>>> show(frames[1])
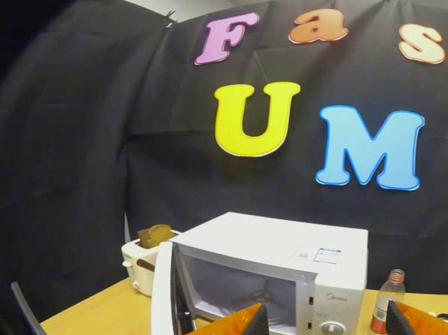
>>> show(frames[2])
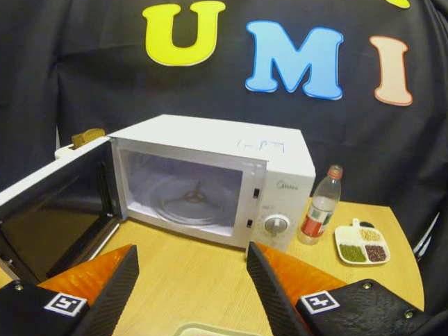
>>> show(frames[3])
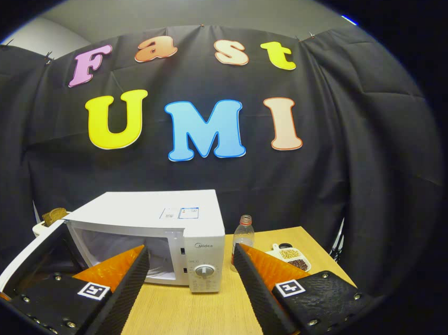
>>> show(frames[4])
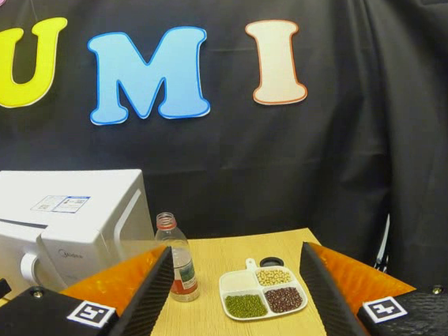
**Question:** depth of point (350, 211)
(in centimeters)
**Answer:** 72.8 cm

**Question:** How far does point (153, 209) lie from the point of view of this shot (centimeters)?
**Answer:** 72.2 cm

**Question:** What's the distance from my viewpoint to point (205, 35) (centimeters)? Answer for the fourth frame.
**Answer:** 63.7 cm

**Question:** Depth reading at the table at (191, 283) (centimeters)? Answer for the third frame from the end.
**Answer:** 36.4 cm

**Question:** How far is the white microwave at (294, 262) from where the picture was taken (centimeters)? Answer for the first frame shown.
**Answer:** 36.9 cm

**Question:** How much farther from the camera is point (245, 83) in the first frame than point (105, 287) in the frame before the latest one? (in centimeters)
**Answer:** 86.7 cm

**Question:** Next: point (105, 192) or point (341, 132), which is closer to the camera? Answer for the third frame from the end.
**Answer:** point (105, 192)

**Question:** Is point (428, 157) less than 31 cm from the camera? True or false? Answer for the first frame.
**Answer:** false

